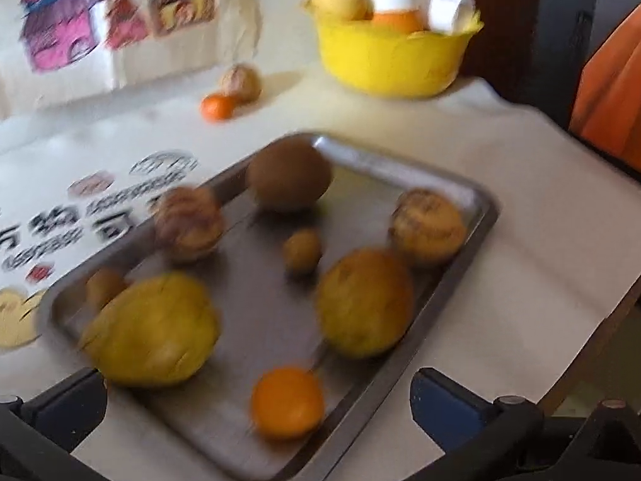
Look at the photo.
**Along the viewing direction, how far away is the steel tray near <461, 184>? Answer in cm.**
Around 35.9 cm.

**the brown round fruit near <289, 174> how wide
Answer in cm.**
Roughly 6.2 cm.

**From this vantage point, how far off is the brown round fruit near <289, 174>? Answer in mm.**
The brown round fruit near <289, 174> sits about 340 mm away.

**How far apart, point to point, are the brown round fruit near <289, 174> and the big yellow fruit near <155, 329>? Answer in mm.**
It comes to 169 mm.

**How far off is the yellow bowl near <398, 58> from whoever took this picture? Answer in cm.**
45.2 cm or so.

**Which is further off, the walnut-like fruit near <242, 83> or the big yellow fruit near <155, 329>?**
It would be the walnut-like fruit.

